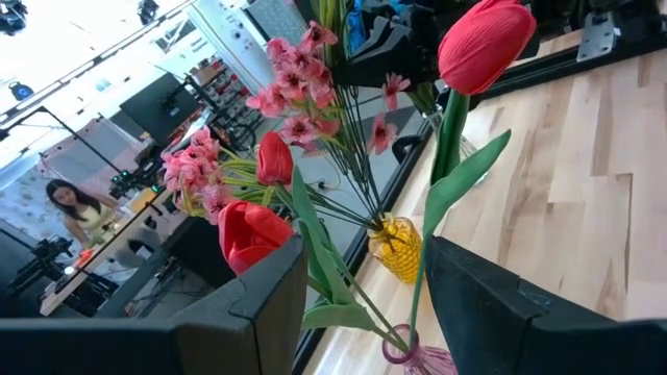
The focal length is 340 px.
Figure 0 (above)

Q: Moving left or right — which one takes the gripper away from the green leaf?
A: left
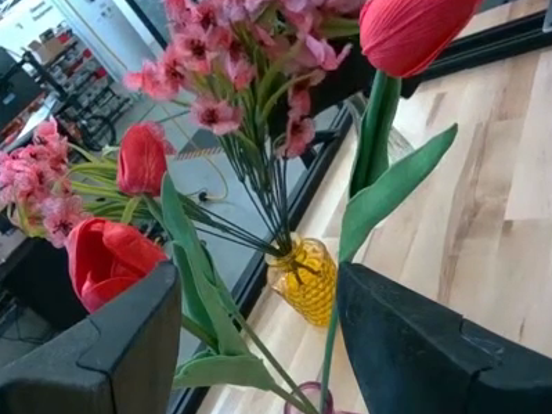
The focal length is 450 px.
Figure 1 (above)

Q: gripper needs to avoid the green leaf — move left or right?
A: left
